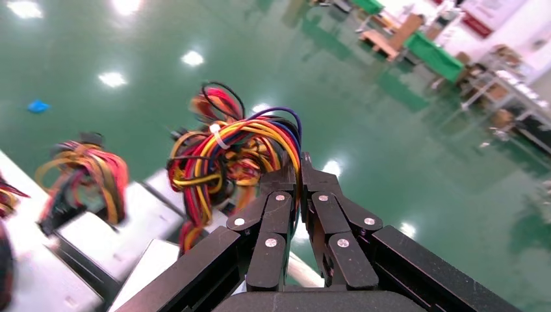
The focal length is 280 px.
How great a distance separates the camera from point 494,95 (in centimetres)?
442.3

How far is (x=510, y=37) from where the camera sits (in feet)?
14.479

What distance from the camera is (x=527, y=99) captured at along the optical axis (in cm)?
409.4

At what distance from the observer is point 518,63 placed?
14.537ft

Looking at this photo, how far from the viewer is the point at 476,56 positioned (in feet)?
15.493
